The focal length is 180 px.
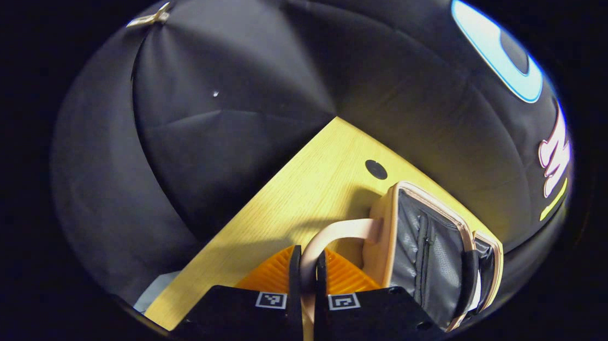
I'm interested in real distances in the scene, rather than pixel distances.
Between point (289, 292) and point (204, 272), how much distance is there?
0.105m

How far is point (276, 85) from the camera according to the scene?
31.4cm

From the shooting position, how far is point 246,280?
8.3 centimetres

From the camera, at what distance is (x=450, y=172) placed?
1.100ft

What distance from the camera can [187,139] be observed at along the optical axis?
11.31 inches

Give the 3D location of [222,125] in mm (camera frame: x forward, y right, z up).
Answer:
(319, -166, 105)

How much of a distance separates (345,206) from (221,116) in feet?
0.977

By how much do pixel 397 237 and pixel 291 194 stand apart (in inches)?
5.72

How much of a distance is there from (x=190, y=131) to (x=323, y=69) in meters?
0.305

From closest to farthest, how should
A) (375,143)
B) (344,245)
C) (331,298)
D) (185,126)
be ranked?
(331,298) < (344,245) < (185,126) < (375,143)

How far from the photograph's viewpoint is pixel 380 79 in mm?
275

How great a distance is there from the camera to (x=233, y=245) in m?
0.152

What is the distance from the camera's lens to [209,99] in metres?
0.272

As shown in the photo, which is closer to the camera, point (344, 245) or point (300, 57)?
point (344, 245)

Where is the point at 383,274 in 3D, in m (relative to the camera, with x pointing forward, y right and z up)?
(0.114, 0.067, -0.103)

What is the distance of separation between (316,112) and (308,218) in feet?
0.962

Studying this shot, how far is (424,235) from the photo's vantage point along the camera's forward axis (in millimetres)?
180

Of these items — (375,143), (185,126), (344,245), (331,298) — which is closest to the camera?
(331,298)

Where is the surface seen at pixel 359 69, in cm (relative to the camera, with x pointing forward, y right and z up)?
(27.9, 10.9, 22.6)

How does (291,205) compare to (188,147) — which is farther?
(188,147)

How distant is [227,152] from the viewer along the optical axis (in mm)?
341

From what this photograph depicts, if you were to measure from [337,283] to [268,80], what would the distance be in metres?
0.365

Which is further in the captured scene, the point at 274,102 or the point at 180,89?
the point at 274,102
